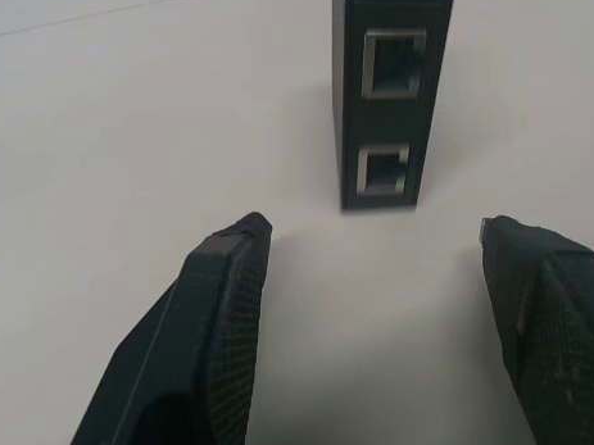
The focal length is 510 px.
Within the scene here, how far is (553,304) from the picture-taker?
67 millimetres

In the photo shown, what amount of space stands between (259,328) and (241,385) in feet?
0.070

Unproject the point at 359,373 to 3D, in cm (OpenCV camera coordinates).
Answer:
(1.2, 2.8, 9.6)

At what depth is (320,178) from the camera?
0.439 ft

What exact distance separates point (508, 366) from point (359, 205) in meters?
0.052

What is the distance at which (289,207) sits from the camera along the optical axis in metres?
0.128

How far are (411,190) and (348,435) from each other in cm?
5.7

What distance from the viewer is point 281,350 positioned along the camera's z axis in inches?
3.97

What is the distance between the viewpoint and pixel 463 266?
11.1 centimetres

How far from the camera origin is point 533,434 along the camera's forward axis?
0.078 meters

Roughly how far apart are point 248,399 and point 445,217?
62 mm

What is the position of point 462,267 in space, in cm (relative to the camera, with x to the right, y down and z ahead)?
(3.7, 1.0, 11.0)

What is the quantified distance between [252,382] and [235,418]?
0.045ft

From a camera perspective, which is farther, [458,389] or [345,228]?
[345,228]

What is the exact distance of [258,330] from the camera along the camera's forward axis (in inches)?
4.09

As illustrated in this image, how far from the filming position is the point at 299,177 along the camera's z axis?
0.134m

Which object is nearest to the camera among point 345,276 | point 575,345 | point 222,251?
point 575,345

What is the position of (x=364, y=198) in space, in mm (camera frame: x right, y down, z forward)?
(16, -6, 121)

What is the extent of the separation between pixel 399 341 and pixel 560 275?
0.129 feet

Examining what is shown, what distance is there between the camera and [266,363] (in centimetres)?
9.9

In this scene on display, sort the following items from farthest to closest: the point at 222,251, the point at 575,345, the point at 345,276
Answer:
the point at 345,276
the point at 222,251
the point at 575,345

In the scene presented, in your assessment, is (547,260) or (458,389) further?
(458,389)

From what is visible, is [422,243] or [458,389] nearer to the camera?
[458,389]
